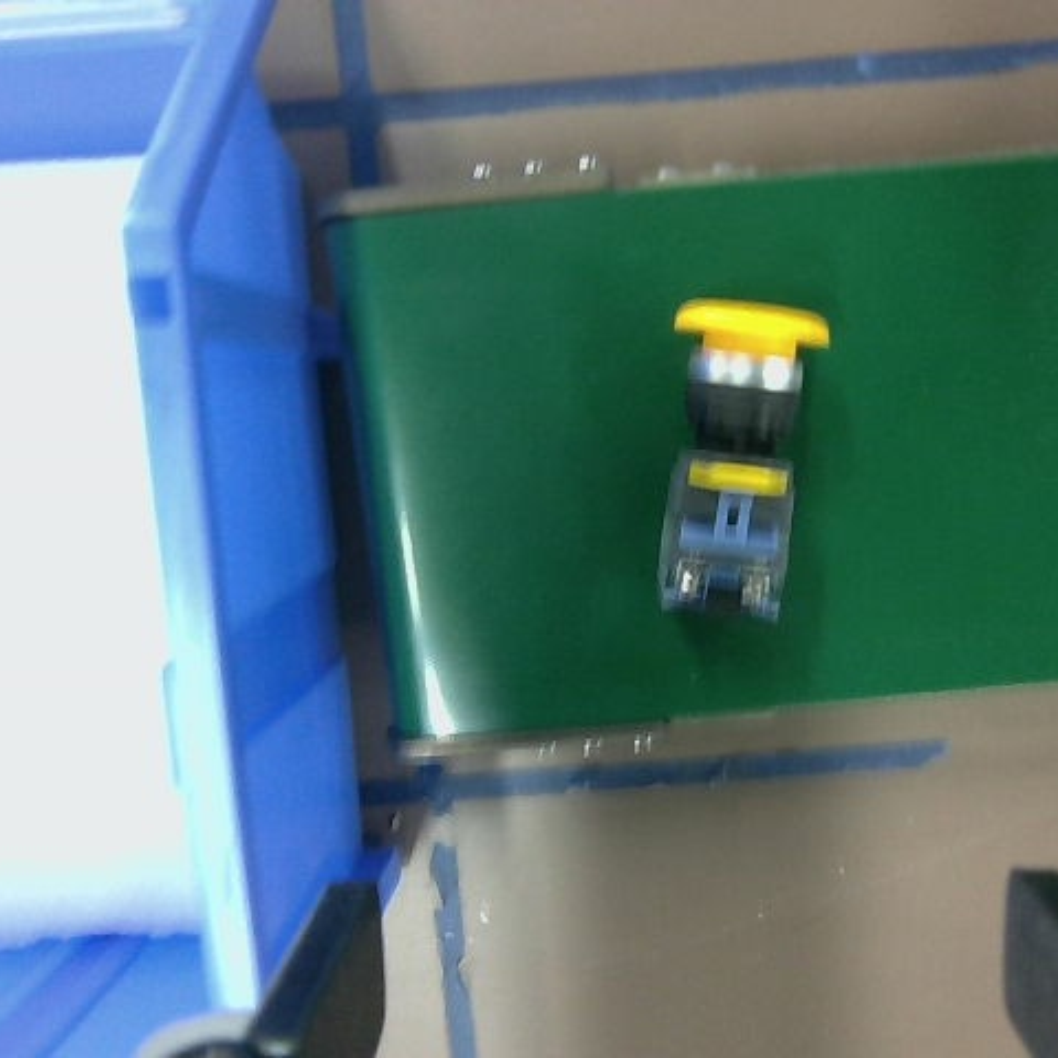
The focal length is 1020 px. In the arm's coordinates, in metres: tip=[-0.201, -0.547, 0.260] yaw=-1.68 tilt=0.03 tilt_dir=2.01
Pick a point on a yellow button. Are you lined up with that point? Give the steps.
Yellow button: at (737, 474)
Going straight down, the gripper lands at: (662, 659)
Gap right in the picture ≈ 0.021 m
Gap up in the picture ≈ 0.057 m
Picture right, in the arm's axes = (cos(yaw), sin(yaw)) = (cos(-1.68), sin(-1.68)) = (-0.109, -0.994)
Picture up, in the arm's axes = (-sin(yaw), cos(yaw)) = (0.994, -0.109)
Move = gap right × picture right + gap up × picture up = 0.021 × (-0.109, -0.994) + 0.057 × (0.994, -0.109) = (0.054, -0.027) m
Goal = tip + move = (-0.201, -0.547) + (0.054, -0.027) = (-0.147, -0.574) m
Length of the move = √(0.054² + (-0.027)²) = 0.060 m
Lined up (within 0.02 m)? 0.060 ≥ 0.02, so no
